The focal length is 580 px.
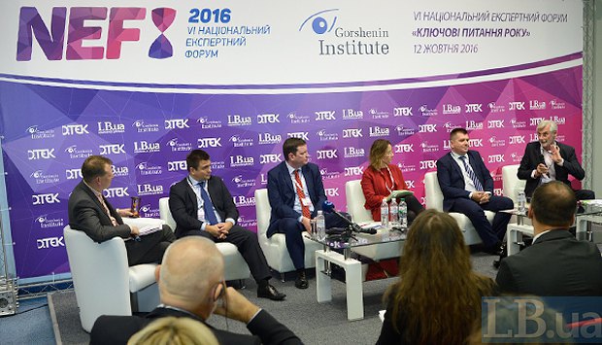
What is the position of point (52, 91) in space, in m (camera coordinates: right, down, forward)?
(-2.24, -0.73, 5.22)

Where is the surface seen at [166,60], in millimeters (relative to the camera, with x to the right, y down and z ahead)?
(-1298, -1078, 5586)

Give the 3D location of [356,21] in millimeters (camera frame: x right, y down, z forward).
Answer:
(606, -1634, 6281)

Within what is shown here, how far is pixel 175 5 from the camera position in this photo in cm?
559

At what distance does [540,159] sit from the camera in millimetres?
6059

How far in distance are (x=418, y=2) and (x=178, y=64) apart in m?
2.83

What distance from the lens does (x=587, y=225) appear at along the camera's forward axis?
527 cm

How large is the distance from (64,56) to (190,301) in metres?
4.25

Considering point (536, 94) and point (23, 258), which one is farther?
point (536, 94)

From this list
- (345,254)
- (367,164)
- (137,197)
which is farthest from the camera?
(367,164)

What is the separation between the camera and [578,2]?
7.29 metres

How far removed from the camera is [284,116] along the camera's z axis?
6.05 metres

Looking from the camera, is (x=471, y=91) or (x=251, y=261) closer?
(x=251, y=261)

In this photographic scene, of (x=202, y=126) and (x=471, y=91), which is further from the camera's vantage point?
(x=471, y=91)

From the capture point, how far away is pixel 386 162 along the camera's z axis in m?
5.80

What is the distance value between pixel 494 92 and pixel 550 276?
5236 millimetres

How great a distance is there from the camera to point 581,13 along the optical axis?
24.0 feet

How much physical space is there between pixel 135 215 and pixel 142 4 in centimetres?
203

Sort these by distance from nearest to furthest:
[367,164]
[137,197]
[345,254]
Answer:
[345,254], [137,197], [367,164]

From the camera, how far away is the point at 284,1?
5996 millimetres

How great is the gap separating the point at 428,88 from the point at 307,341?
3.79 meters

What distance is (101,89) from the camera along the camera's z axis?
5.39 meters

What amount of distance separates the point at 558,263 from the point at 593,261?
15 cm
